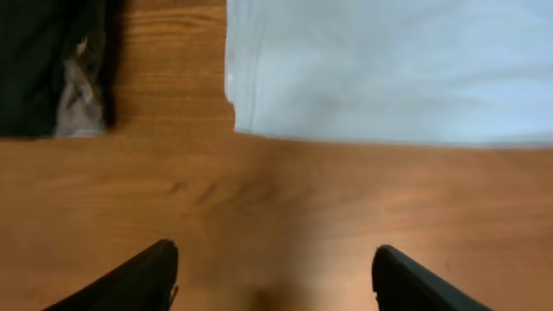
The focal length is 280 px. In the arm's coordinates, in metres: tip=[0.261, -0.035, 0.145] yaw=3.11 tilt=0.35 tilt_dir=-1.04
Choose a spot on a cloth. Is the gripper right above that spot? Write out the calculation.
Cloth: at (425, 72)
Going straight down, the gripper lands at: (310, 167)
Error right in the image ≈ 0.086 m
Error up in the image ≈ 0.080 m
Image right, in the arm's axes = (cos(yaw), sin(yaw)) = (cos(3.11), sin(3.11)) = (-1.000, 0.032)
Image up, in the arm's axes = (-sin(yaw), cos(yaw)) = (-0.032, -1.000)
Move = error right * image right + error up * image up = 0.086 * (-1.000, 0.032) + 0.080 * (-0.032, -1.000) = (-0.089, -0.077) m
Target = tip + move = (0.261, -0.035) + (-0.089, -0.077) = (0.172, -0.112) m
Length of the move = sqrt((-0.089)^2 + (-0.077)^2) = 0.118 m
Lined up (within 0.02 m)? 0.118 >= 0.02, so no
